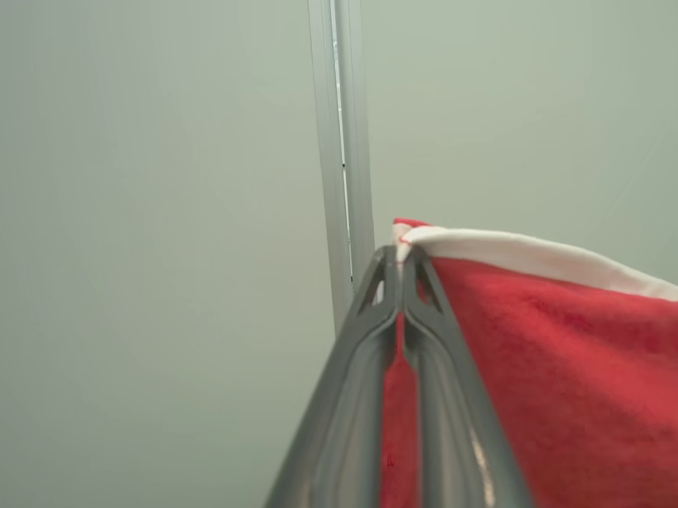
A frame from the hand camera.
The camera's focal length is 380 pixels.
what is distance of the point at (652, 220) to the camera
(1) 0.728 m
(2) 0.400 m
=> 1
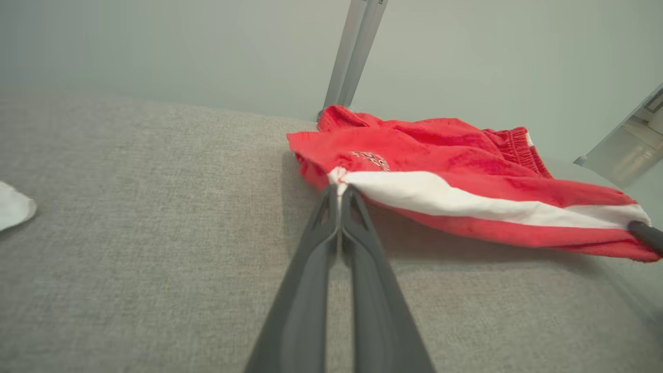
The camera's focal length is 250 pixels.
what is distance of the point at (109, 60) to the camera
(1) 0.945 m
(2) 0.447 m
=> 2
